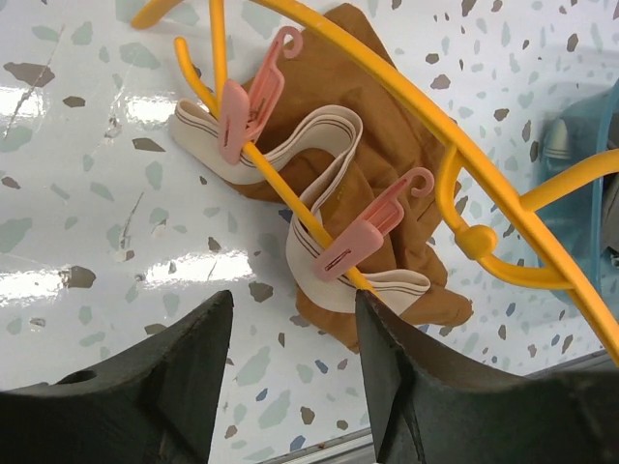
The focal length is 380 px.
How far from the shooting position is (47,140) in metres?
0.21

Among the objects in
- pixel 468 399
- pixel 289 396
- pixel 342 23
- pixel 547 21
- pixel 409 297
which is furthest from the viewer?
pixel 547 21

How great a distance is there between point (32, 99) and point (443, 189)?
0.22 meters

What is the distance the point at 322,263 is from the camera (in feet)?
0.65

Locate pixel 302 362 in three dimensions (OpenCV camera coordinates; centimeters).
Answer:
(-1.1, 10.2, 30.2)

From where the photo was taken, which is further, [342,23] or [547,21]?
[547,21]

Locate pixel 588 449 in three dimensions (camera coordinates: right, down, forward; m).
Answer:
(0.023, 0.018, 0.032)

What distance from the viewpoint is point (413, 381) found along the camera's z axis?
0.07 metres

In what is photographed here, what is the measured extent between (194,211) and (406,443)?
205mm

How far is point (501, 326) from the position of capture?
39.9cm

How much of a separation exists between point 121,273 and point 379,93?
0.21m

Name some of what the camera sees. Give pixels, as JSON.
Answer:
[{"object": "yellow hanger", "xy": [415, 111]}]

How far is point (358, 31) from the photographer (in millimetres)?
265

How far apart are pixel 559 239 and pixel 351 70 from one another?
0.26 meters

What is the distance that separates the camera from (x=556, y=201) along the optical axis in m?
0.36

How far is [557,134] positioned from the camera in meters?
0.35

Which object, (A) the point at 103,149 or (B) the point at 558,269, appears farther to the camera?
(A) the point at 103,149

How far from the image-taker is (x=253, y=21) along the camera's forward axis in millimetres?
241
